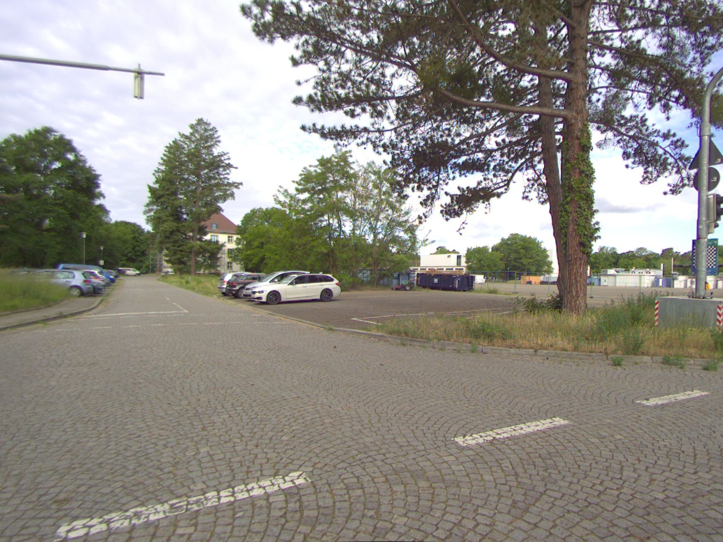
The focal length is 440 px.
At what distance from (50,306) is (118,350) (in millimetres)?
10975

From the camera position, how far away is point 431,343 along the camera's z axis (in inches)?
389

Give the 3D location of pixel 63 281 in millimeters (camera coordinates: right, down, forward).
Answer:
(-15534, 528, 24297)

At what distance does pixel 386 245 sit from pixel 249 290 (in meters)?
17.2

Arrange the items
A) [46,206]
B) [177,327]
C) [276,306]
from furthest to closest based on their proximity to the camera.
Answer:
[46,206] → [276,306] → [177,327]

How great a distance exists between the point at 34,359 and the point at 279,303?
12974 mm

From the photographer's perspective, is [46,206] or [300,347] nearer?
[300,347]

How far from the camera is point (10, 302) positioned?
50.0 ft

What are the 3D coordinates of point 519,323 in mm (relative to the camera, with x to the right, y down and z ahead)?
(3918, 1256, 10800)

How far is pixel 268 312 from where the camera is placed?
57.1 ft

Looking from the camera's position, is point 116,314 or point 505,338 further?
point 116,314

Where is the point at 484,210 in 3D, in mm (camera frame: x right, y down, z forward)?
(5325, -2530, 19014)

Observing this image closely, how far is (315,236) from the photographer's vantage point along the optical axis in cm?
2993

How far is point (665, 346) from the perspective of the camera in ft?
27.8

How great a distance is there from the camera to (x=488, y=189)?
1745 cm

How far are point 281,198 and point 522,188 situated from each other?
61.0ft

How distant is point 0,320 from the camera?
1281cm

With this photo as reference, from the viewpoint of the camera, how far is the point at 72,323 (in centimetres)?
1279

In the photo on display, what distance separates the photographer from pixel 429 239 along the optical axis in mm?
34175

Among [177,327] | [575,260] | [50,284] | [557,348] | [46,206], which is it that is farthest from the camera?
[46,206]

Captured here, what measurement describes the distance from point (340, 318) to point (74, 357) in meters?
7.94

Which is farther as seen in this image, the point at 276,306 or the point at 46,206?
the point at 46,206

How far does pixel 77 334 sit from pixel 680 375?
12.2 metres
